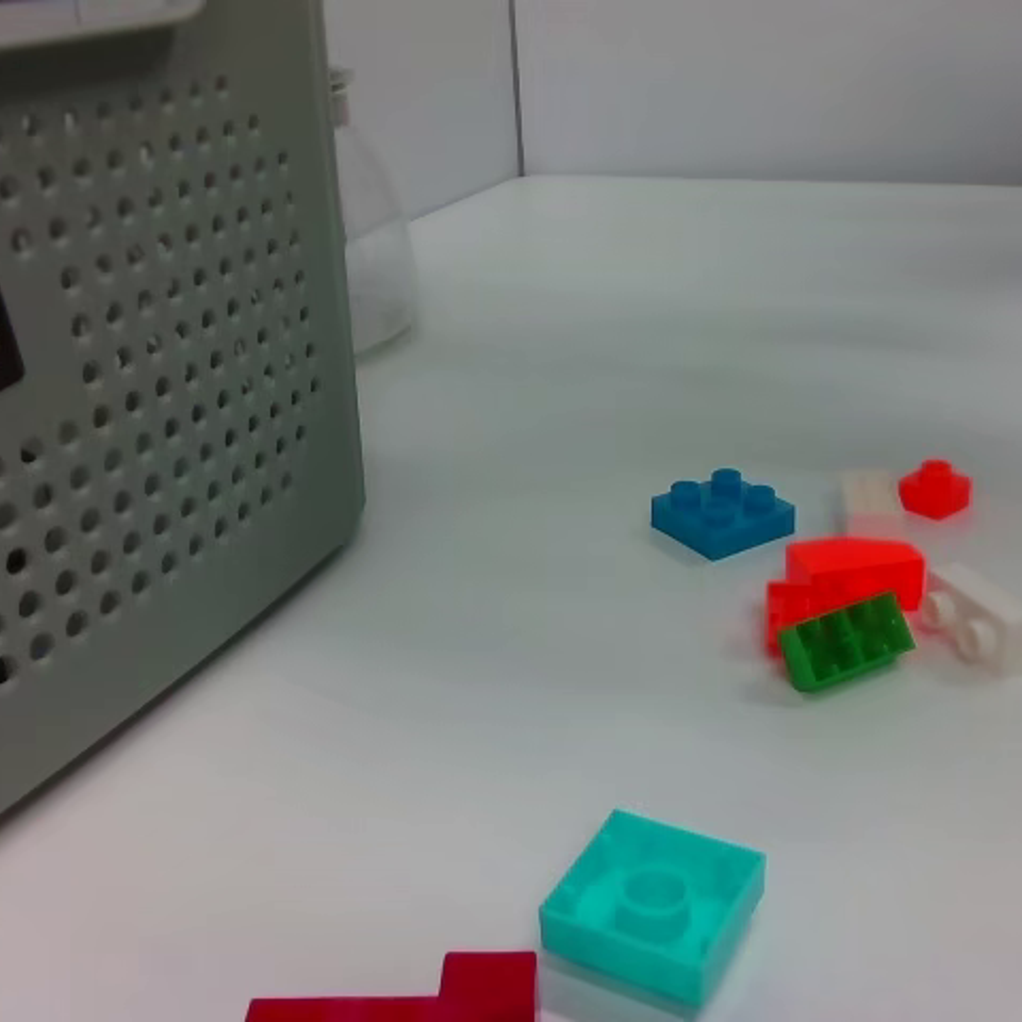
The blue block at 654,905: how wide? Round it. Spell it out.
Answer: Three centimetres
If I'm looking through this camera, how far away is the blue block at 654,905? Round it. Spell it out.
Answer: Twenty-four centimetres
